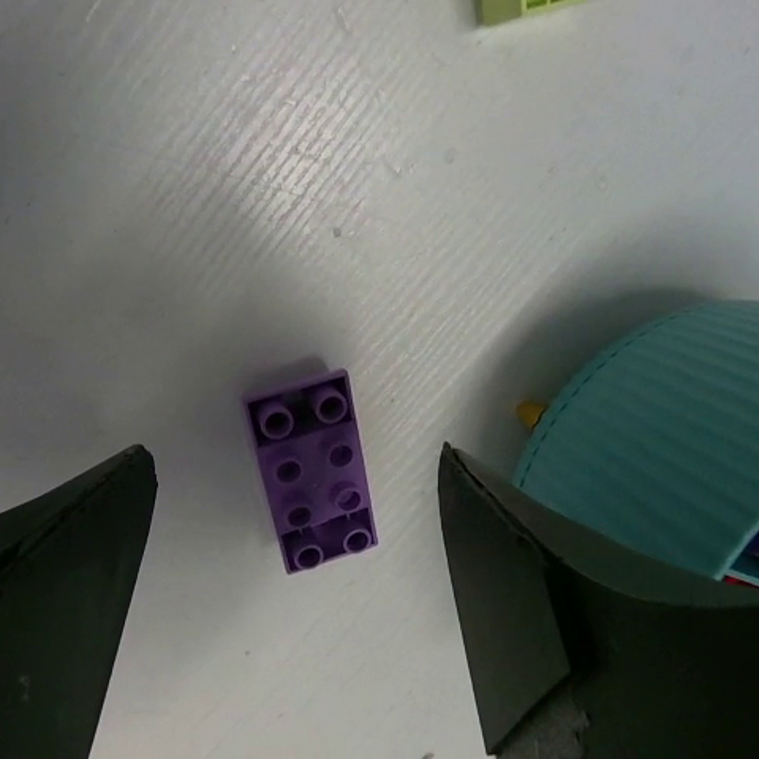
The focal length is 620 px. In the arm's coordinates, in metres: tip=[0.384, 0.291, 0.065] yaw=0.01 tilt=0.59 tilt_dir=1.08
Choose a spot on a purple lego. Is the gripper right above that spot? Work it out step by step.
Purple lego: pixel (305, 434)
Spot straight below the gripper: (267, 410)
Offset right in the image ≈ 0.011 m
Offset up in the image ≈ -0.009 m
Image right, in the arm's axes = (cos(yaw), sin(yaw)) = (cos(0.01), sin(0.01)) = (1.000, 0.010)
Image up, in the arm's axes = (-sin(yaw), cos(yaw)) = (-0.010, 1.000)
Move = offset right · image right + offset up · image up = 0.011 · (1.000, 0.010) + (-0.009) · (-0.010, 1.000) = (0.011, -0.009) m
New position = tip + move = (0.384, 0.291) + (0.011, -0.009) = (0.395, 0.282) m
Length of the move = √(0.011² + (-0.009)²) = 0.014 m
Lined up (within 0.02 m)? 0.014 < 0.02, so yes
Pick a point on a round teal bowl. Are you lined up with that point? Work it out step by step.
Round teal bowl: pixel (680, 438)
Spot straight below the gripper: (267, 410)
Offset right in the image ≈ 0.096 m
Offset up in the image ≈ 0.001 m
Image right, in the arm's axes = (cos(yaw), sin(yaw)) = (cos(0.01), sin(0.01)) = (1.000, 0.010)
Image up, in the arm's axes = (-sin(yaw), cos(yaw)) = (-0.010, 1.000)
Move = offset right · image right + offset up · image up = 0.096 · (1.000, 0.010) + 0.001 · (-0.010, 1.000) = (0.096, 0.002) m
New position = tip + move = (0.384, 0.291) + (0.096, 0.002) = (0.480, 0.293) m
Length of the move = √(0.096² + 0.002²) = 0.096 m
Lined up (within 0.02 m)? 0.096 ≥ 0.02, so no
